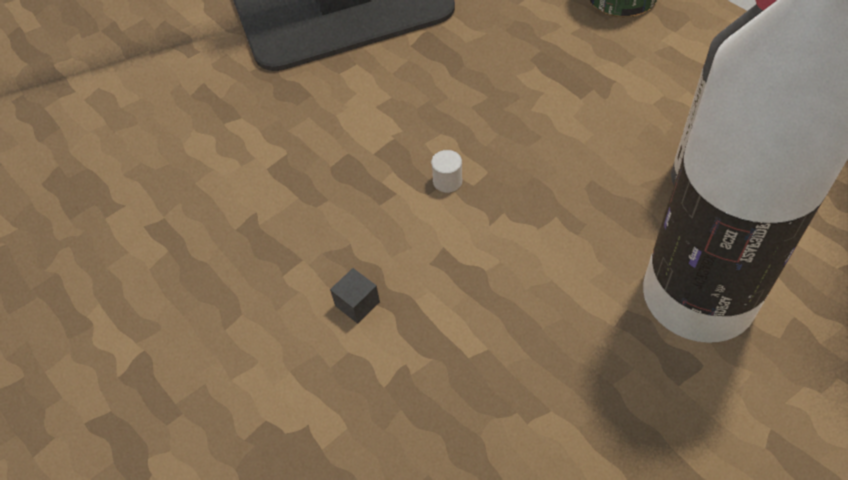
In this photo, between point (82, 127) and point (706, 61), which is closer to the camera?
point (706, 61)

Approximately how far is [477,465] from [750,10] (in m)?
0.37

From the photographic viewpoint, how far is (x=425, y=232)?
2.198 ft

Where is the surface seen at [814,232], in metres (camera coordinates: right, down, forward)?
(0.323, -0.006, 0.645)

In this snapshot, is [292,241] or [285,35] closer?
[292,241]

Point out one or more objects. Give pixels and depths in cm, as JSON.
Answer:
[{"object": "cylinder", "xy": [447, 171], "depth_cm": 67.1}]

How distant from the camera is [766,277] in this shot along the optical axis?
20.64 inches

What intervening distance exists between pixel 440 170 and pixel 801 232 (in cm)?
29.2

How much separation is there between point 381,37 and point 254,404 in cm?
40.7

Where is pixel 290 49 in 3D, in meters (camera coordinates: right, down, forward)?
(-0.137, -0.195, 0.799)

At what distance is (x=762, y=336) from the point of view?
23.42 inches

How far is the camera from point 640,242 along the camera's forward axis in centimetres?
65.0

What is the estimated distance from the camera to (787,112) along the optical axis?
403 mm

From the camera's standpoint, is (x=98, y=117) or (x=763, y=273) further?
(x=98, y=117)

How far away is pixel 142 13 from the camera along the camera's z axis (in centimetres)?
86.3

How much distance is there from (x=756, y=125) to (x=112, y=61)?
2.165 ft

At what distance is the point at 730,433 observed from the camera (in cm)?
55.4

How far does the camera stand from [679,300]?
1.861 ft
